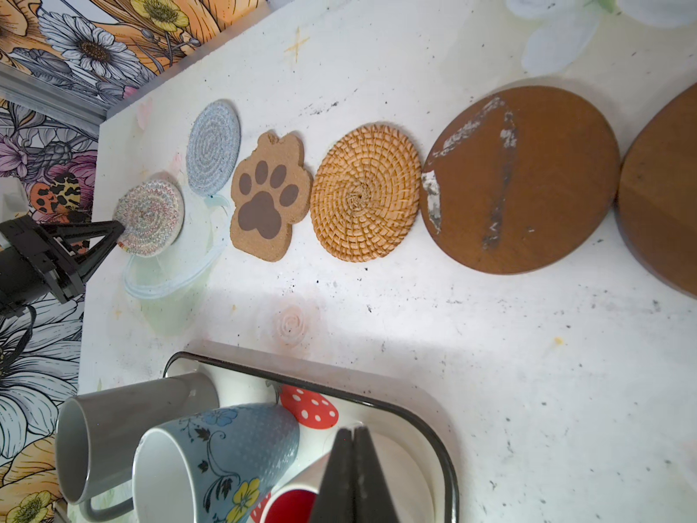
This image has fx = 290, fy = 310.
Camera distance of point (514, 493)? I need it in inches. 7 inches
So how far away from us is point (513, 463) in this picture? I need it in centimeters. 17 centimeters
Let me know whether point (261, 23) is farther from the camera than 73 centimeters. Nope
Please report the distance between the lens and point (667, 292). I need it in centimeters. 15 centimeters
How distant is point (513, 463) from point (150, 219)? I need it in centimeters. 47 centimeters
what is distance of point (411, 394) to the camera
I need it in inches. 8 inches
